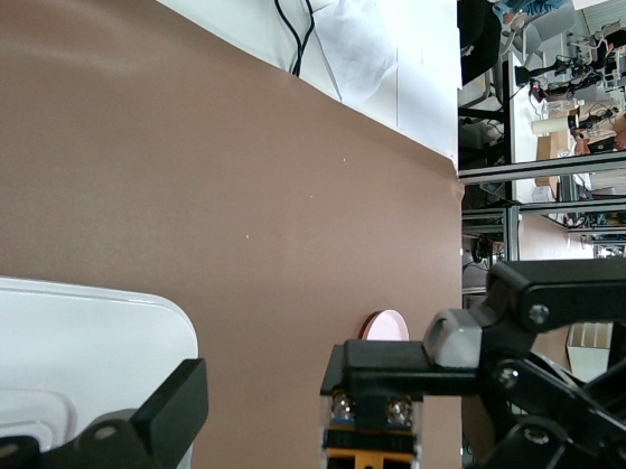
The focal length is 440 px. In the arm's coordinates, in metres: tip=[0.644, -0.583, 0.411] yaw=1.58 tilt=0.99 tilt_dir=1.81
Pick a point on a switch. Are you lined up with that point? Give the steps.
Switch: pixel (372, 453)
Going straight down, the gripper lands at: (334, 384)
Gap right in the picture ≈ -0.018 m (measured parallel to the ground, though from here the point appears right of the landing spot)
Gap up in the picture ≈ -0.013 m
Picture right, in the arm's axes = (cos(yaw), sin(yaw)) = (cos(1.58), sin(1.58)) = (-0.009, 1.000)
Picture up, in the arm's axes = (-sin(yaw), cos(yaw)) = (-1.000, -0.009)
Move = gap right * picture right + gap up * picture up = -0.018 * (-0.009, 1.000) + (-0.013) * (-1.000, -0.009) = (0.013, -0.018) m
Goal = tip + move = (0.644, -0.583) + (0.013, -0.018) = (0.657, -0.601) m
Distance to move = sqrt(0.013^2 + (-0.018)^2) = 0.022 m
Lined up (within 0.02 m)? 0.022 >= 0.02, so no
